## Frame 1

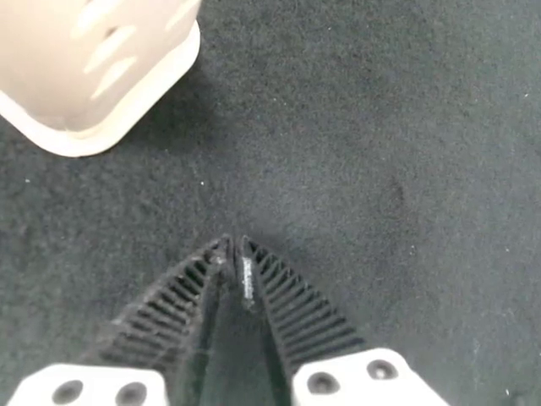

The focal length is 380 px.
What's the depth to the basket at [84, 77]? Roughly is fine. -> Estimated at 8 cm.
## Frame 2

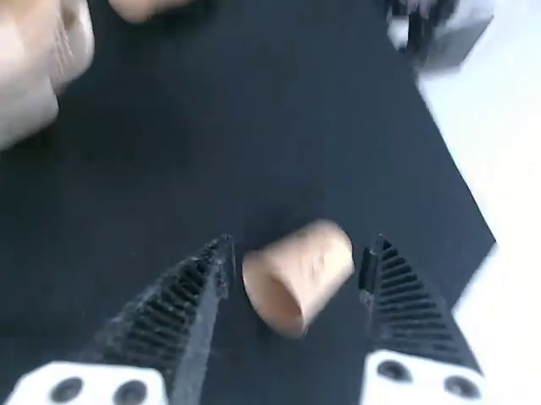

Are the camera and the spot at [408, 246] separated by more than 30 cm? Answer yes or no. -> yes
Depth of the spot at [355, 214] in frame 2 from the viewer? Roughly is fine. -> That's 44 cm.
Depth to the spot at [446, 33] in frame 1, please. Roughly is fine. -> Around 19 cm.
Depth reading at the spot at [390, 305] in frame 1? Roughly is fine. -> 16 cm or so.
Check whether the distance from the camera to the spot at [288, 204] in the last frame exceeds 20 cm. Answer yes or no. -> yes
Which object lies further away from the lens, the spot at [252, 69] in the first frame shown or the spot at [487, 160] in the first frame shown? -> The spot at [487, 160] in the first frame shown is further away.
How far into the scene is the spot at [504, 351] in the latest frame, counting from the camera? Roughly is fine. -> Roughly 58 cm.
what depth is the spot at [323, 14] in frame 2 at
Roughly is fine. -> 38 cm, roughly.
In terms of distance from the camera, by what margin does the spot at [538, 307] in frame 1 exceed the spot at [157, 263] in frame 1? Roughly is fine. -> Approximately 6 cm.
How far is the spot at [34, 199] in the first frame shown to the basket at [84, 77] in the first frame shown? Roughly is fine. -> Just about 6 cm.
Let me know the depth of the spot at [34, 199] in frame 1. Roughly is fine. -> Looks like 12 cm.
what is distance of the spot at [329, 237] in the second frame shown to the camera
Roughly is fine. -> That's 38 cm.
